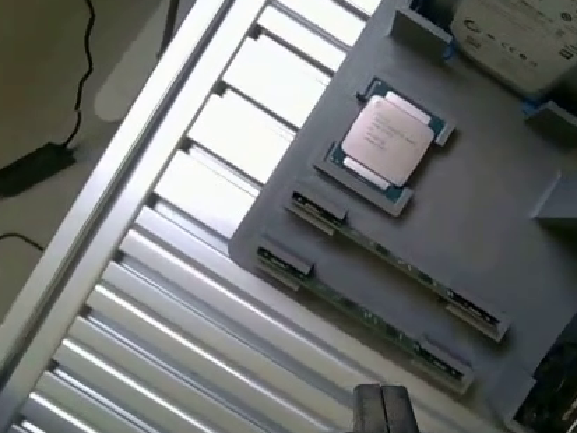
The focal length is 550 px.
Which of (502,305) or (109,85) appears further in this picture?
(109,85)

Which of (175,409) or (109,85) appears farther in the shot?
(109,85)

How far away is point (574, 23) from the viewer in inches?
8.65

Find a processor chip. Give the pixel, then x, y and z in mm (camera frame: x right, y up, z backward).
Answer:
(386,141), at (55, 42, -308)

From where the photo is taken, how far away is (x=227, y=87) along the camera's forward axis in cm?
34.5

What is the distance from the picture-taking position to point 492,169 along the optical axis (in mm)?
316

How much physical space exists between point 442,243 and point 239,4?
0.188 m

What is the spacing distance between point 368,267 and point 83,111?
1083mm

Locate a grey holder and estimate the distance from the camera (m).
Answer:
(478,226), 0.316 m

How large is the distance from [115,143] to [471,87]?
0.706 feet

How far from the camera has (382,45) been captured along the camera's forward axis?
32.4 cm

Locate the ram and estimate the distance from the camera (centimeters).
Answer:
(365, 314), 30.8 centimeters

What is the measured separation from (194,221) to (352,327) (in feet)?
0.382

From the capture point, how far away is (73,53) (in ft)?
4.114

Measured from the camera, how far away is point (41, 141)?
4.153ft

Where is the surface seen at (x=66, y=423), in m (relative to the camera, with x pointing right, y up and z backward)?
(-0.139, -0.130, -0.348)

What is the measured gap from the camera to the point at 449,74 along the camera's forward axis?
0.320 meters

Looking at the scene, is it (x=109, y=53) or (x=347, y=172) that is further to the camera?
(x=109, y=53)

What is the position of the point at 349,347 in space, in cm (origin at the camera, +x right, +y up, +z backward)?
(3.8, -8.0, -33.0)

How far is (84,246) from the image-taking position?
1.144ft
